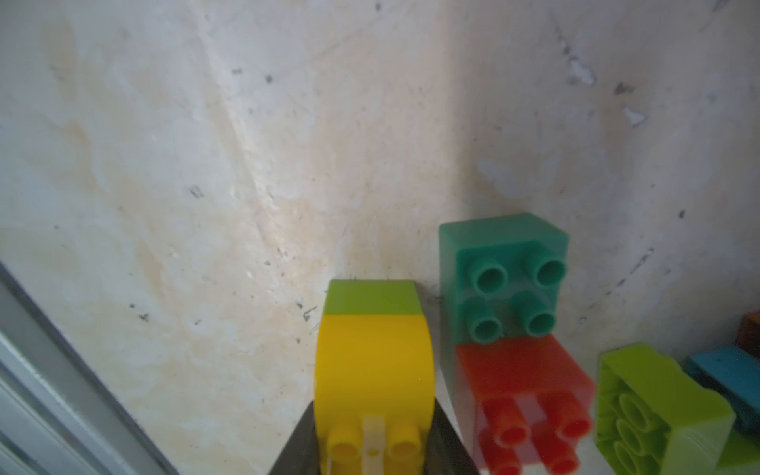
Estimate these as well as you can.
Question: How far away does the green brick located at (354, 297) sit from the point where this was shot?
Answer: Its depth is about 84 mm.

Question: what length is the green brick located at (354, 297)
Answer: Looks like 29 mm.

